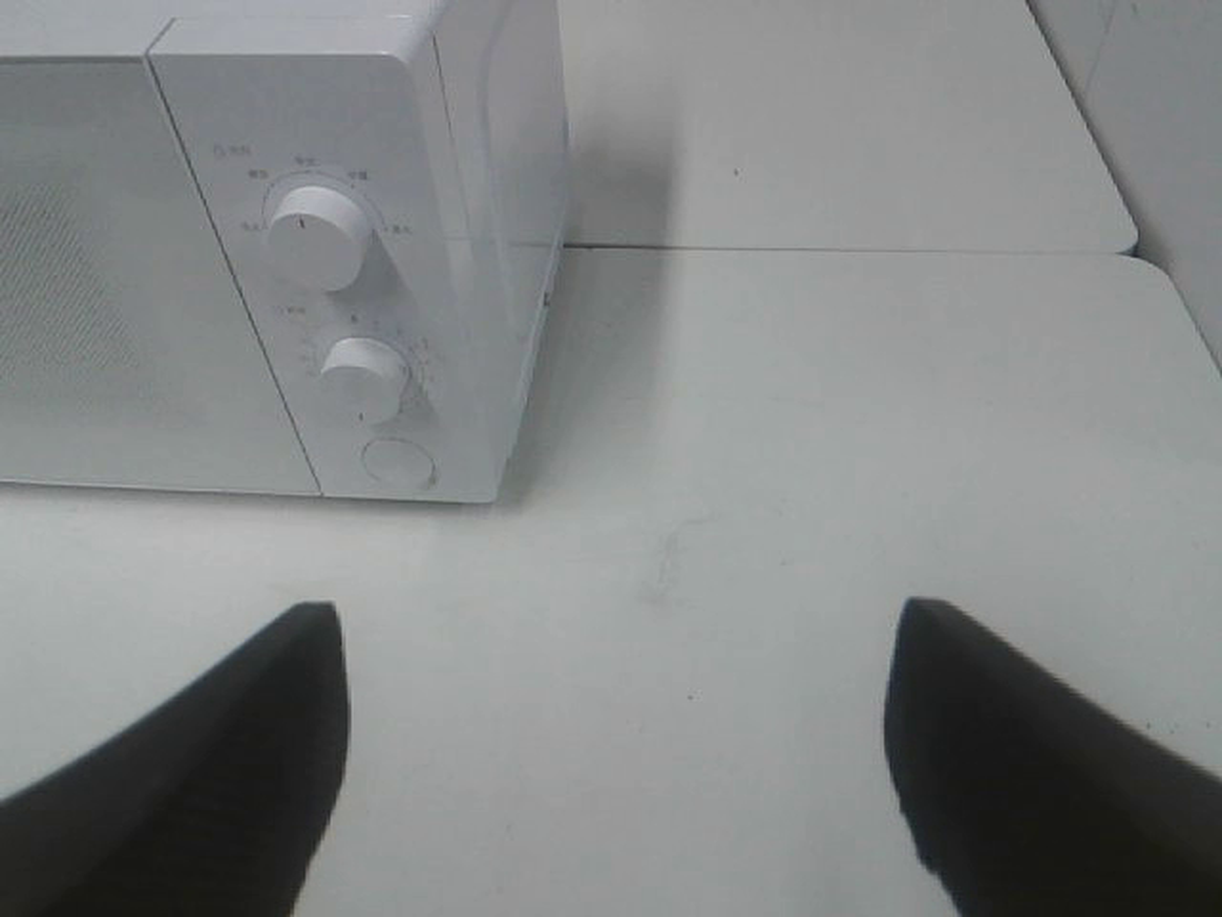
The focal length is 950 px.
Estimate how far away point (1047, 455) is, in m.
0.516
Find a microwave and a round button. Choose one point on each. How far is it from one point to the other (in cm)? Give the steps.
Microwave: pixel (281, 211), depth: about 35.5 cm
Round button: pixel (319, 234), depth: about 35.7 cm
Difference in the image plane: about 1.6 cm
Depth difference = 35.7 - 35.5 = 0.2 cm
Distance = sqrt(difference in the image plane^2 + depth difference^2) = sqrt(1.6^2 + 0.2^2) = 1.6 cm
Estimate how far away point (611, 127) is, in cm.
78.0
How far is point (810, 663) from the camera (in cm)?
43.5
